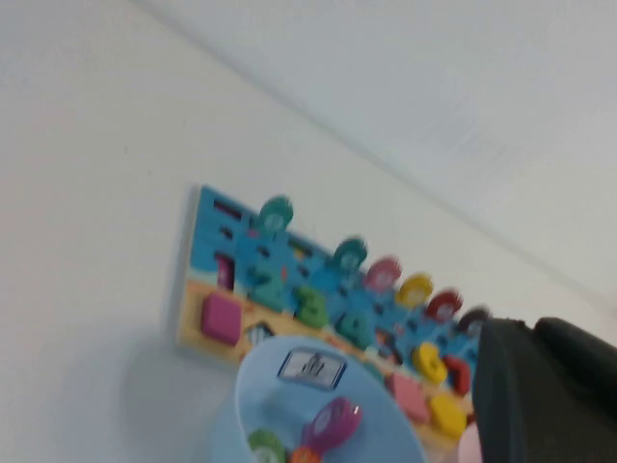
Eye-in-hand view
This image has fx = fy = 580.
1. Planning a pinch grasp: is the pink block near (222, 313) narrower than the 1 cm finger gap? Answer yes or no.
No
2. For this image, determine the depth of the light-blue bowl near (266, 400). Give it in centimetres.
33.9 cm
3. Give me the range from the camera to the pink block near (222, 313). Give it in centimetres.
37.2 cm
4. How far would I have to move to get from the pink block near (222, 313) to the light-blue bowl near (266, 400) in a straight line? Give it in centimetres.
6.5 cm
